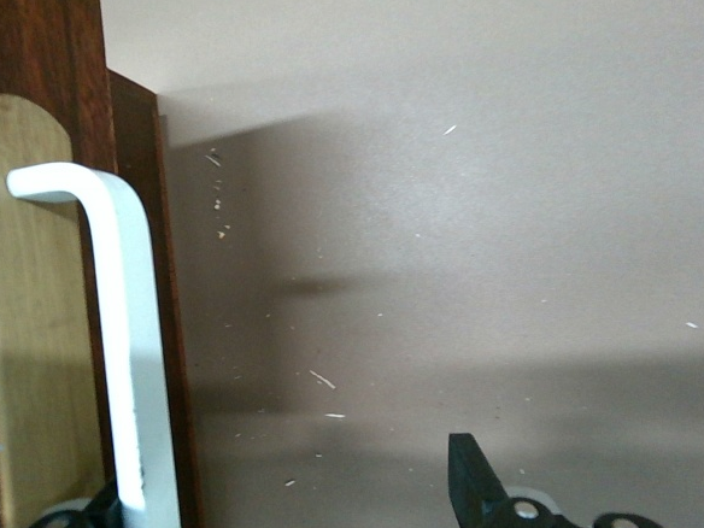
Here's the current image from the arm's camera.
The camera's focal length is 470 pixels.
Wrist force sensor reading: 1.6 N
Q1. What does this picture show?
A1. A close view of a plain greyish surface scattered with small pale flecks, with a white handle on a wooden piece at the left and black gripper parts along the bottom edge.

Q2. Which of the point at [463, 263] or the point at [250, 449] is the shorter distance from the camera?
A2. the point at [463, 263]

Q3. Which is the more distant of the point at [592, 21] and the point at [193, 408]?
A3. the point at [193, 408]

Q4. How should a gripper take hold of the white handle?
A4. Close the fingers around its long straight section and pull gently and steadily.

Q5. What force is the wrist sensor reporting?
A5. The wrist sensor is reporting 1.6 N.

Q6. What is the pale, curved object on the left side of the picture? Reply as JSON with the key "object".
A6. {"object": "handle"}

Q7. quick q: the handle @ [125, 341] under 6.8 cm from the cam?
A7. no

